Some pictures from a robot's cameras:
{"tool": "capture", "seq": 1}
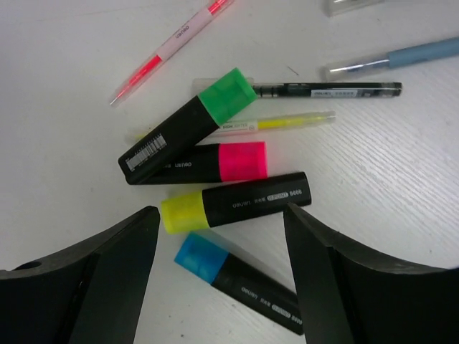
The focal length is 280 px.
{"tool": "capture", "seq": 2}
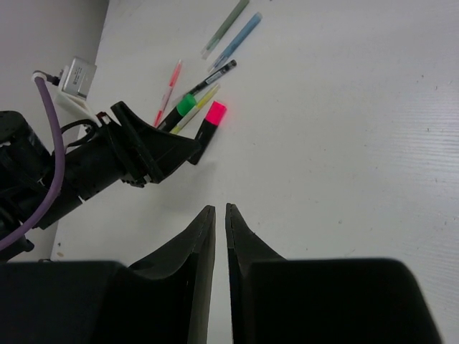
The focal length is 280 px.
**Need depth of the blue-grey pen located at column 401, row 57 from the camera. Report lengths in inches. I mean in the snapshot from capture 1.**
7.1 in

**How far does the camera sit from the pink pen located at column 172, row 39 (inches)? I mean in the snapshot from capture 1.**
8.2 in

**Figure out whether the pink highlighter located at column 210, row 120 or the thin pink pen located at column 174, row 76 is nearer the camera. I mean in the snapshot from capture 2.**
the pink highlighter

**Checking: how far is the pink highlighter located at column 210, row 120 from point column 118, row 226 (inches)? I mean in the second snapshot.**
11.4 in

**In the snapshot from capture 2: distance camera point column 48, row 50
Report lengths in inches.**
27.5 in

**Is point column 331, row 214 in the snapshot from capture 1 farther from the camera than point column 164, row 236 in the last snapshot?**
no

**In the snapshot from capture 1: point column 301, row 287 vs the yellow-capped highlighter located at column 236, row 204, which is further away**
the yellow-capped highlighter located at column 236, row 204

